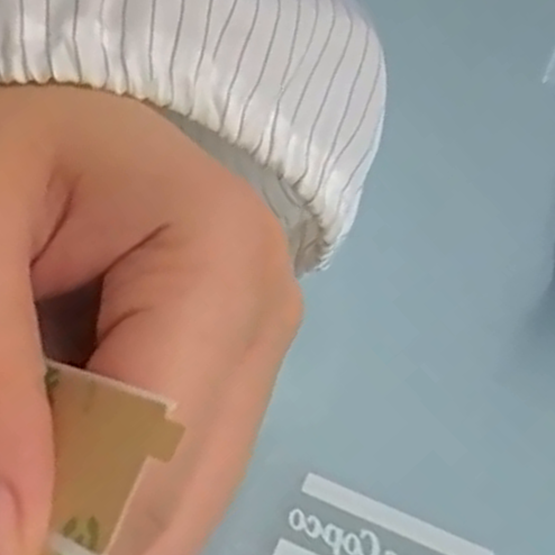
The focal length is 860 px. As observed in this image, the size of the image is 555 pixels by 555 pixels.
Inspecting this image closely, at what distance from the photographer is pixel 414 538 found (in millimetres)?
189

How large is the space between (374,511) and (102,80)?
4.22 inches

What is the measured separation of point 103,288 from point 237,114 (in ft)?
0.158

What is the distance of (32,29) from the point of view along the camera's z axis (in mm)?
146

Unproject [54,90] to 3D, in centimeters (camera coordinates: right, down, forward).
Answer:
(-3.8, -3.2, 14.4)

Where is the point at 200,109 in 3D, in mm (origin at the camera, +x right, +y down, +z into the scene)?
(-15, -32, 160)

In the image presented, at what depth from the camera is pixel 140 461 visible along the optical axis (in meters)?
0.113

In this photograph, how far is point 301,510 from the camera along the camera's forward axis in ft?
0.629

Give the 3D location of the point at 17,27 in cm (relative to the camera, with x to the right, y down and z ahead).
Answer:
(-4.5, -4.3, 14.6)

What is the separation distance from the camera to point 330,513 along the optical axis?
7.51 inches

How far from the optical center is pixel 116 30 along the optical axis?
15.2cm

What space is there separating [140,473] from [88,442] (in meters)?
0.012

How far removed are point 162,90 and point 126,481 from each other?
2.83 inches

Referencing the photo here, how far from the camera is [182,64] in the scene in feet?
0.515

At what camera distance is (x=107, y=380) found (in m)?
0.123

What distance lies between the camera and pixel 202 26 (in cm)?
15.9
